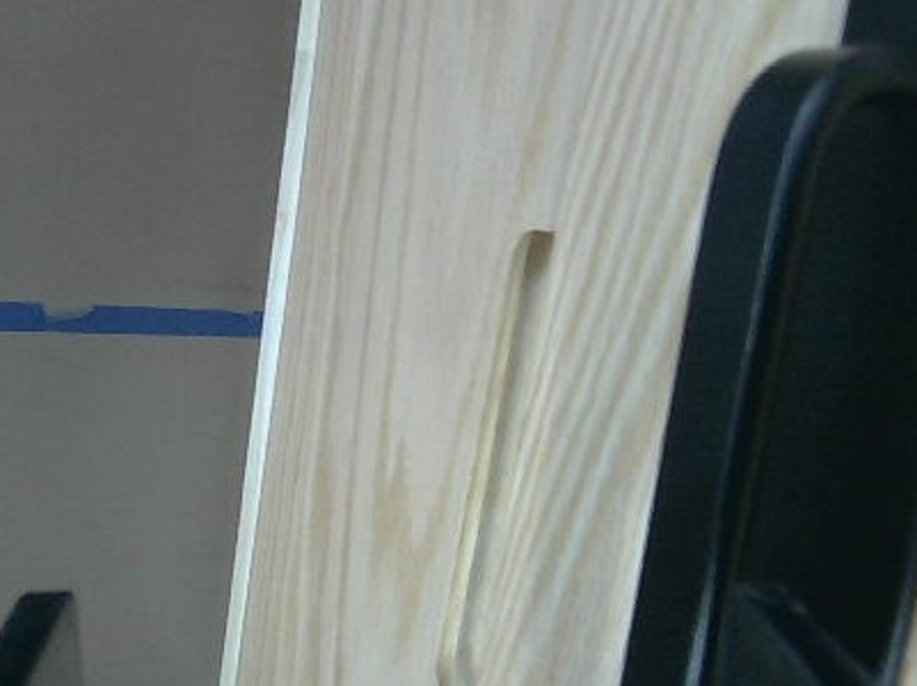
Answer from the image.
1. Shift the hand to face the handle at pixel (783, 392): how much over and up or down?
right: 0.052 meters, then up: 0.036 meters
